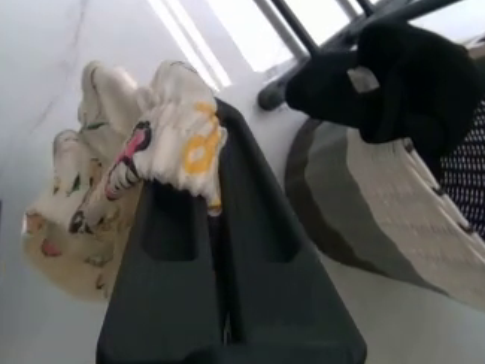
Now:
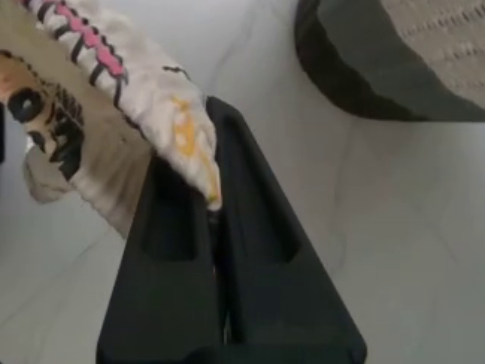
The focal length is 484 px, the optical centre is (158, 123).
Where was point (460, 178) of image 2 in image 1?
[445, 332]
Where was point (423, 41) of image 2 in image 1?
[397, 234]
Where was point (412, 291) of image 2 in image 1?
out of view
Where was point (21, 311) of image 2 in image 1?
out of view
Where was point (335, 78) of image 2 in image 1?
[320, 231]
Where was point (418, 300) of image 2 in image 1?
out of view
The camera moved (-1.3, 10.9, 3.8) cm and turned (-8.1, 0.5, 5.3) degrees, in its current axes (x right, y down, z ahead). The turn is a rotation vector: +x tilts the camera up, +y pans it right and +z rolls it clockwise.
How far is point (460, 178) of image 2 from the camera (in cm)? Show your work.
In image 1: (445, 332)
Lens distortion: too large to triangulate
Estimated depth: about 91.8 cm
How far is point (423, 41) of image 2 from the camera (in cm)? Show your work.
In image 1: (397, 234)
Lens distortion: small
Corrected for the turn = (397, 234) rotated by (8.1, -0.5, -5.3) degrees = (393, 142)
Disparity in y = 142 - 41 = 101 px
Pixels from centre = 142 - 123 = 19 px
Depth = (focal length * move down - pixels from centre * move ahead) / disparity = (484 * 10.9 - 19 * 3.8) / 101 = (5275.6 - 72.2) / 101 = 5203.4 / 101 = 51.5 cm
